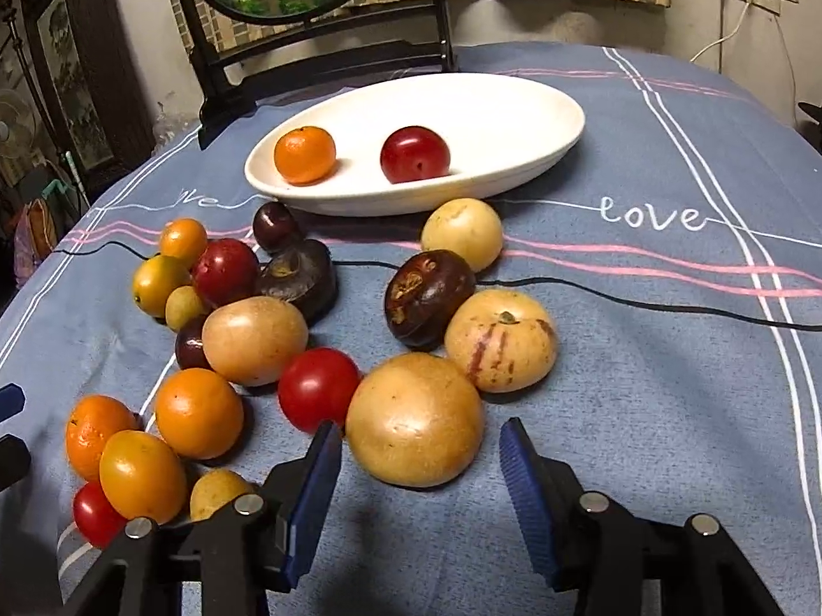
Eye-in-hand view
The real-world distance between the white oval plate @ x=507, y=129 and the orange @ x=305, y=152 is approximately 15.6 centimetres.
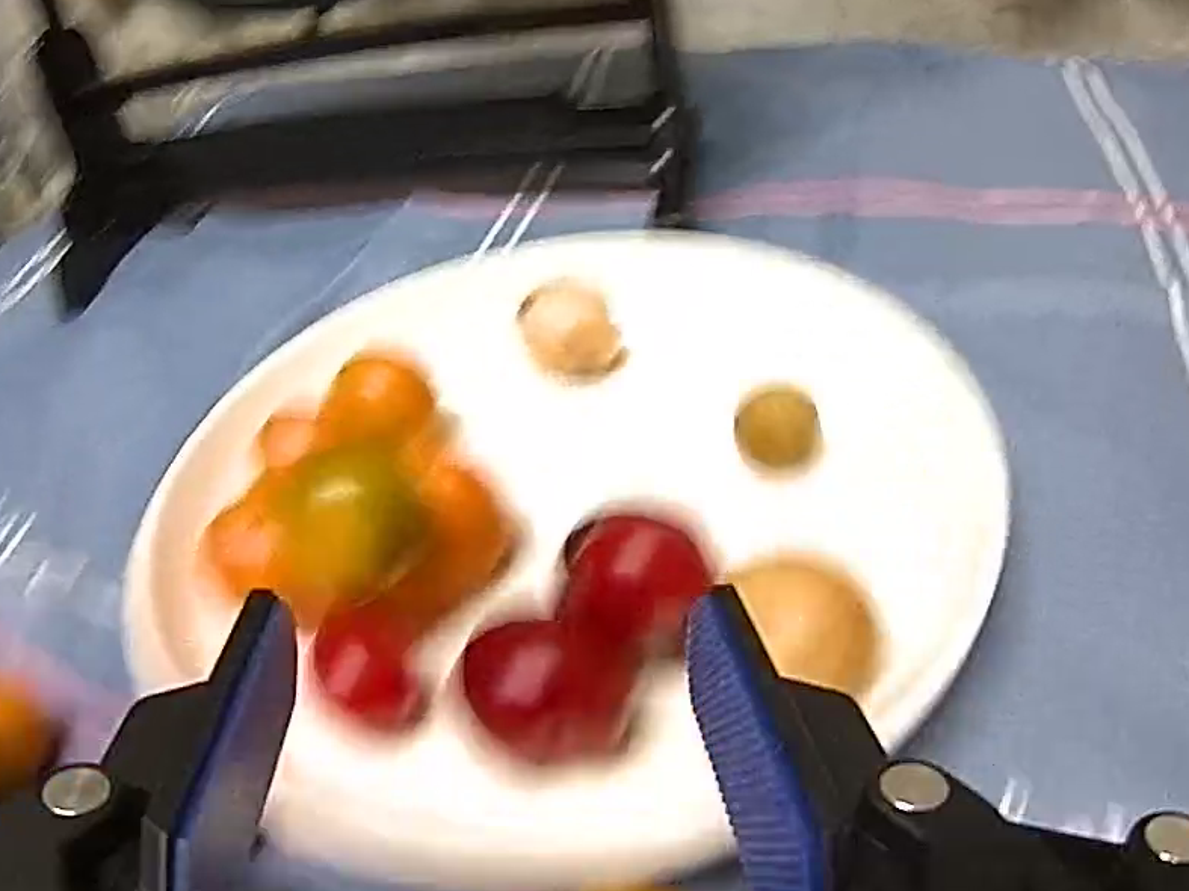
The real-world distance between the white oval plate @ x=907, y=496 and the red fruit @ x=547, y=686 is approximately 12.3 centimetres.
